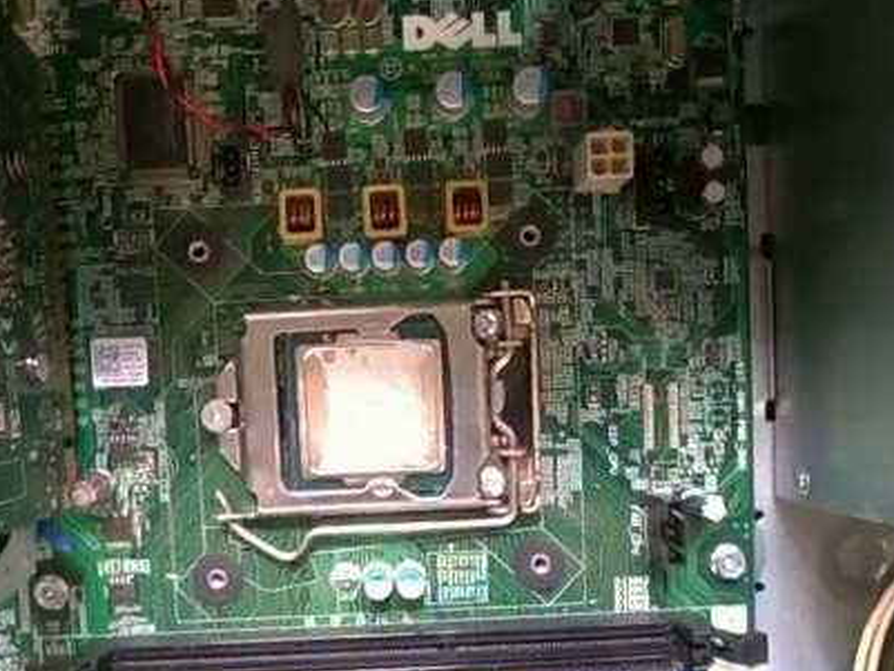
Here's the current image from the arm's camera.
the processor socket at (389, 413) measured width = 5 cm
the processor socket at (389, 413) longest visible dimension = 7 cm
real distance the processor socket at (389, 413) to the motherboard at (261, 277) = 4 cm
